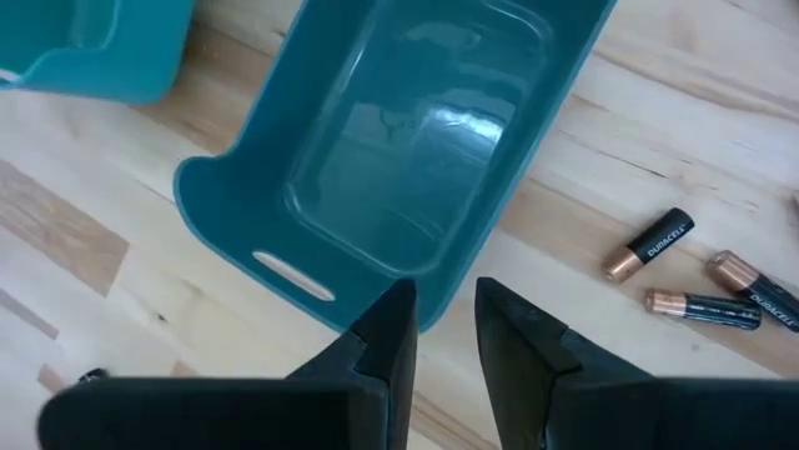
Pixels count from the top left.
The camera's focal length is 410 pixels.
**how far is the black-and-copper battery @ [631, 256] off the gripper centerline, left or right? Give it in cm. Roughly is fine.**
right: 11

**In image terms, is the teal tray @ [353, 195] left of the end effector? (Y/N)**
Y

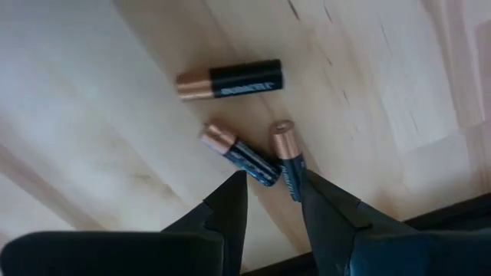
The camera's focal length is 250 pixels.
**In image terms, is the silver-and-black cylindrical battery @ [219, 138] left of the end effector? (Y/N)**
Y

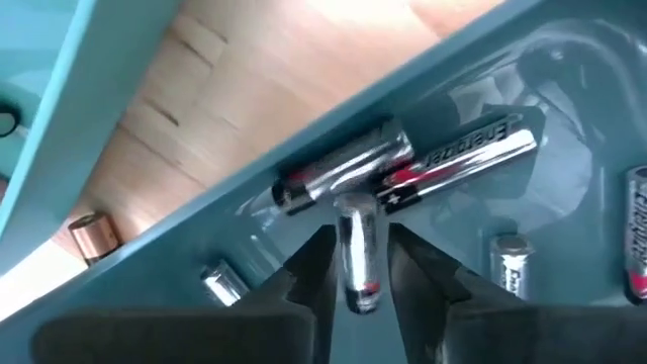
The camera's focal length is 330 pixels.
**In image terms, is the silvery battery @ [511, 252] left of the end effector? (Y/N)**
N

